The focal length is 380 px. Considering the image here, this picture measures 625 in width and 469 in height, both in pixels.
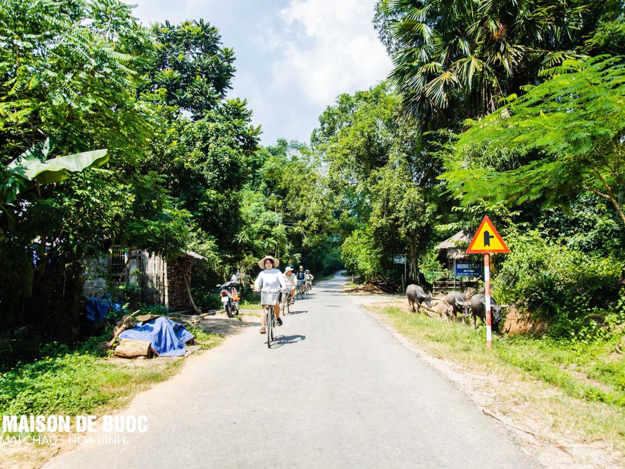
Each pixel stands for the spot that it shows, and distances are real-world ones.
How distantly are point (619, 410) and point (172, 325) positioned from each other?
7.34 meters

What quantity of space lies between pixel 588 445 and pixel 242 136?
775 inches

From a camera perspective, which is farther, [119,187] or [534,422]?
[119,187]

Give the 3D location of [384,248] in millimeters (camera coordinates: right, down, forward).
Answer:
(4813, 918, 25914)

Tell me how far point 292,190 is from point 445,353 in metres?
26.0

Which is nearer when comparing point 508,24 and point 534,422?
point 534,422

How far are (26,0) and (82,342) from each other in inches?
246

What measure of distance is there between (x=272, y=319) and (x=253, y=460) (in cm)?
497

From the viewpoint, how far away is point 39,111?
6.66 meters

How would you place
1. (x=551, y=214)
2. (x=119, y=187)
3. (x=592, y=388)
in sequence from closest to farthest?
(x=592, y=388) < (x=119, y=187) < (x=551, y=214)

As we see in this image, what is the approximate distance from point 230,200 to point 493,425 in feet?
51.6

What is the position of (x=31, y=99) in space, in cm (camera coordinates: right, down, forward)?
(-499, -240, 663)

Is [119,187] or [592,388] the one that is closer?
[592,388]

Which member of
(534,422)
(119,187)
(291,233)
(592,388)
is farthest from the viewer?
(291,233)

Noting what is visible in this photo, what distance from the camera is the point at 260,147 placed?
86.4ft

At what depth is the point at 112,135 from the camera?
7.63 m

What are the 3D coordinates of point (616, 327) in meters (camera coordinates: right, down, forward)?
(5.69, 1.74, 7.45)

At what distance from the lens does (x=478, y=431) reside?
13.2 feet

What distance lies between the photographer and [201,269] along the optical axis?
57.8 ft

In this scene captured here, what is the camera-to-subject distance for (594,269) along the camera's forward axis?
858 cm

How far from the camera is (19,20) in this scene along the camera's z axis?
6324 millimetres

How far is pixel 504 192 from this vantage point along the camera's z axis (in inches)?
279

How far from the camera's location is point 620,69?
5.37 metres
